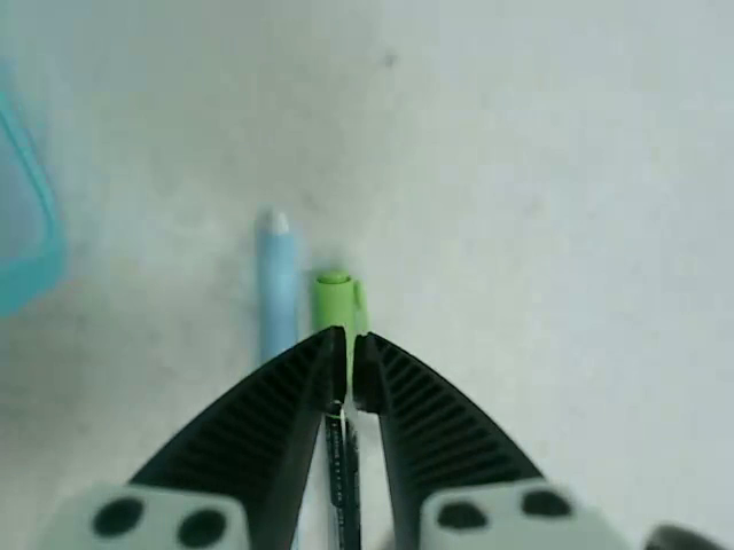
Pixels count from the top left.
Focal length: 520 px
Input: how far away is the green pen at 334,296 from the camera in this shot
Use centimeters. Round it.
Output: The depth is 15 cm.
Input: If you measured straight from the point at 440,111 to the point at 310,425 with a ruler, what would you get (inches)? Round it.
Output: It's about 4 in.
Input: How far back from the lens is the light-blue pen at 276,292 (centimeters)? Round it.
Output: Its depth is about 15 cm.
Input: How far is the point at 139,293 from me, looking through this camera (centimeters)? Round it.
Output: It's about 15 cm away.
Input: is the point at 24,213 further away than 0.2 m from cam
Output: no
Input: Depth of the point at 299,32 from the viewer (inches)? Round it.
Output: Somewhere near 5 in.
